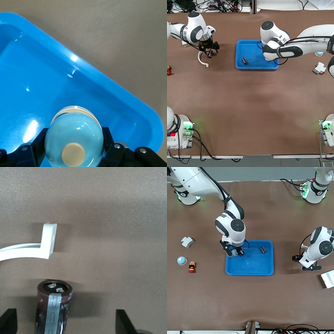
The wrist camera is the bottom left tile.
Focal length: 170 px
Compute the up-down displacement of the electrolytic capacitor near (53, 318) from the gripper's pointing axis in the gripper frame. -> Up 1.3 cm
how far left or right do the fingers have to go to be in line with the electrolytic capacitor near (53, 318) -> Left 0.9 cm
